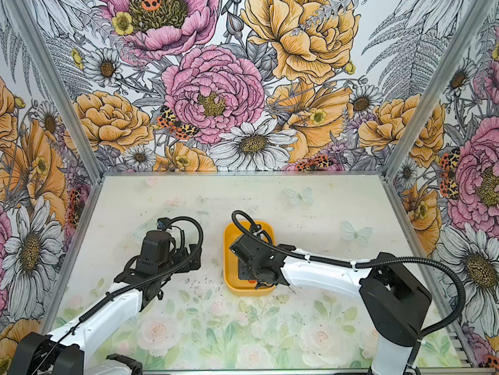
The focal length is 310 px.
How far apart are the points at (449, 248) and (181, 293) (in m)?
0.83
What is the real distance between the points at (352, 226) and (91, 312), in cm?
87.3
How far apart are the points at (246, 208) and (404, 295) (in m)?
0.68
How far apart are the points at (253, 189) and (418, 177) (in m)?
0.59
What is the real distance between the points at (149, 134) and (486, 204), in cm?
105.9
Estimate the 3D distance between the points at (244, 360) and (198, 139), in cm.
75.4
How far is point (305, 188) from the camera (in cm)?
120.7
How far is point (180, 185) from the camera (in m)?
1.21
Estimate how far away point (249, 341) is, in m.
0.83
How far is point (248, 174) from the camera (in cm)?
127.7
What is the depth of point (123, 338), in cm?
83.7
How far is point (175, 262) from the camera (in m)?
0.77
